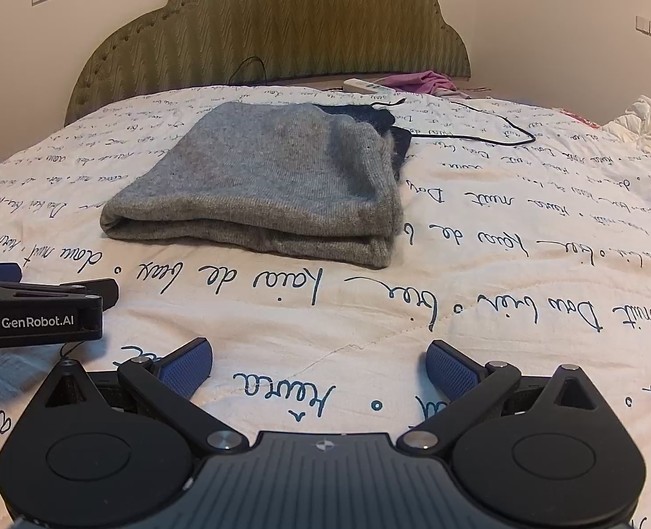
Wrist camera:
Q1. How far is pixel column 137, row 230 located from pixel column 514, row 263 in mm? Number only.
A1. 249

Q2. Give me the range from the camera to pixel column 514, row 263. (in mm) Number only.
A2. 187

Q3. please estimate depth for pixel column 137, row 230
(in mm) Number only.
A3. 202

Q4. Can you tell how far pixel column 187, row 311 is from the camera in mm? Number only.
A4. 160

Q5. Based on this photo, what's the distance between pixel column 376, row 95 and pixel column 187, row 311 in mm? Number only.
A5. 613

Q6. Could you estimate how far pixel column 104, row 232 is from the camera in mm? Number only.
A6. 212

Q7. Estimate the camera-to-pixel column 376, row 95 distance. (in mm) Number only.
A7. 618

